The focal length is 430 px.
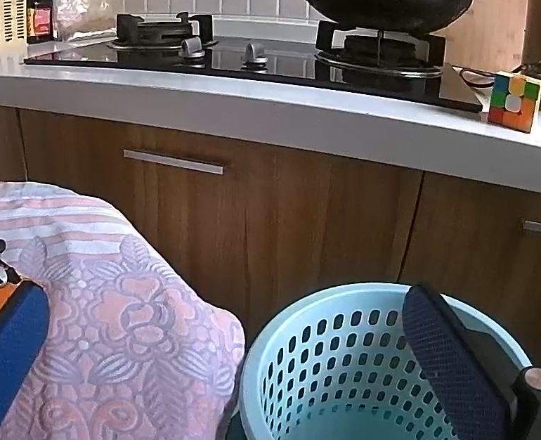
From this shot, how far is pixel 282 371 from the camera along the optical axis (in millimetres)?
418

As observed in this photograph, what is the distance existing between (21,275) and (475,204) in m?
0.459

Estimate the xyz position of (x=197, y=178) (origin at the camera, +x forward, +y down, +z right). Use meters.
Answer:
(0.542, -0.052, -0.093)

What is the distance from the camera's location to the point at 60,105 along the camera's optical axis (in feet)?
1.781

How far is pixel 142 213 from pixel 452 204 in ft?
1.344

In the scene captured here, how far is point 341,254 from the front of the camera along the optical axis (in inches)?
20.95

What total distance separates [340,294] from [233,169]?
19.8 centimetres

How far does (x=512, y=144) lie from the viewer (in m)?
0.391

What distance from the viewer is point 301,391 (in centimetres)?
47.1

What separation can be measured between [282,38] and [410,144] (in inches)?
26.04

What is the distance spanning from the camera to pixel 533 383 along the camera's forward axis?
0.071 m

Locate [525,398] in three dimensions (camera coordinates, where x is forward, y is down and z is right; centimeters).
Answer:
(6.9, 3.6, 5.0)

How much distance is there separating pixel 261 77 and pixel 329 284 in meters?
0.279

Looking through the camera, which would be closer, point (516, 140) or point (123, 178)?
point (516, 140)

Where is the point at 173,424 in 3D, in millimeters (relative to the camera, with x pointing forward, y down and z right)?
(247, 130, -57)

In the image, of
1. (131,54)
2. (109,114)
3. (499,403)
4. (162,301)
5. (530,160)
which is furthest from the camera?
(131,54)

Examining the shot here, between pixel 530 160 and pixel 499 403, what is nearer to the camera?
pixel 499 403

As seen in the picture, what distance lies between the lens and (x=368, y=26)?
59.7 cm

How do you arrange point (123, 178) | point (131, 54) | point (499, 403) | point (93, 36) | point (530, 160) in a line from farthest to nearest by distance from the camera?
point (93, 36) > point (131, 54) > point (123, 178) > point (530, 160) > point (499, 403)

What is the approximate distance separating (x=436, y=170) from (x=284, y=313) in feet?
0.697

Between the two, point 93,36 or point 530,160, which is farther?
point 93,36

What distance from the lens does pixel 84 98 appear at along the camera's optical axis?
0.525 metres

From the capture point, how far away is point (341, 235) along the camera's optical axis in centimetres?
51.9
